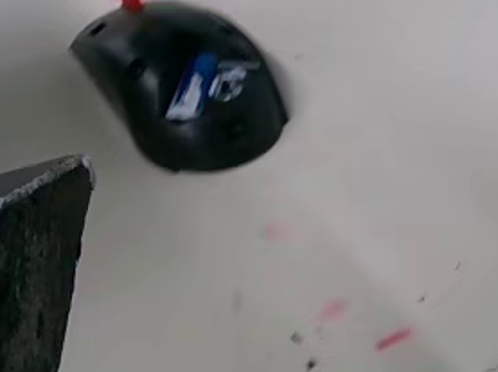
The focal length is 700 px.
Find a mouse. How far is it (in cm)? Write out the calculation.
Pixel: (184, 76)
Edges: (125, 123), (249, 37)
Apparent span = √((249 - 125)² + (123 - 37)²) = 151 px
Real span ≈ 5.9 cm
Distance from the camera = focal length · real span / apparent span = 700 · 5.9 / 151 = 27.4 cm
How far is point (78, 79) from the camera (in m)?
0.304
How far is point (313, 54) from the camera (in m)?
0.305
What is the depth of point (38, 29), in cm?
33.7
